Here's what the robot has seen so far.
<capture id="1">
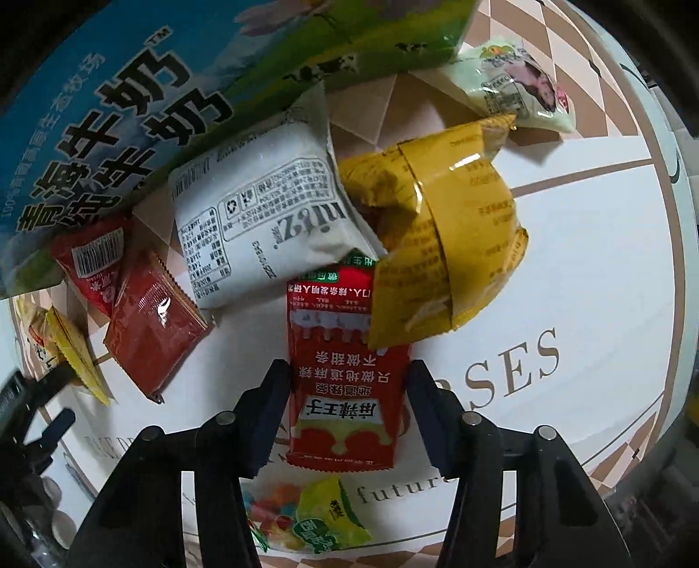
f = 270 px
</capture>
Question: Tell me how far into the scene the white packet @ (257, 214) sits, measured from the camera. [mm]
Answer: Estimated at 95 mm.

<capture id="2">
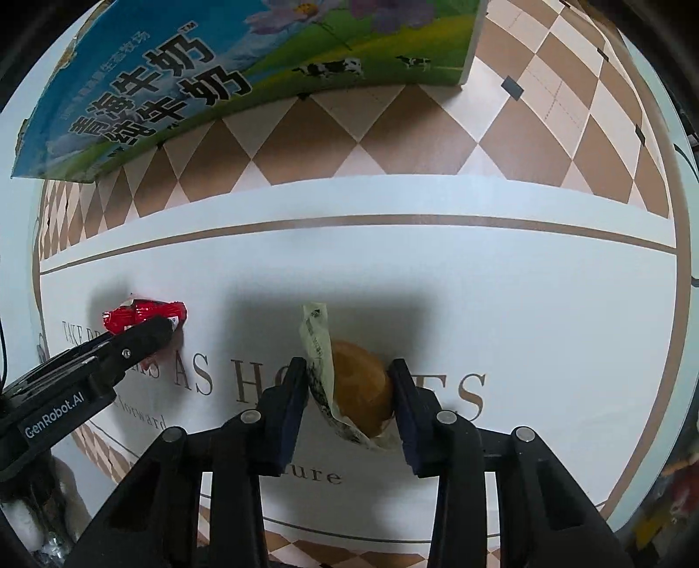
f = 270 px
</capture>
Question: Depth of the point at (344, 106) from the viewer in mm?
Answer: Its depth is about 111 mm.

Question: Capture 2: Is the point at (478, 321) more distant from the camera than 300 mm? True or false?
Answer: False.

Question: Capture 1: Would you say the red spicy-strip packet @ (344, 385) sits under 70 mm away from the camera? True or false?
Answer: False.

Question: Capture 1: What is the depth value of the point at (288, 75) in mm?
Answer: Estimated at 77 mm.

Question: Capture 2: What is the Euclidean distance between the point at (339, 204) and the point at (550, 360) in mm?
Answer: approx 132 mm

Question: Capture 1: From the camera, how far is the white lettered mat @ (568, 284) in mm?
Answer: 113 mm.

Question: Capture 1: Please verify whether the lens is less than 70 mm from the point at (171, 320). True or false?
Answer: False.

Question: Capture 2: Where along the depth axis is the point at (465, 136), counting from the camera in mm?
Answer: Somewhere near 103 mm.

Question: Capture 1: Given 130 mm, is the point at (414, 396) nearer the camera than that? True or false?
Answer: True.

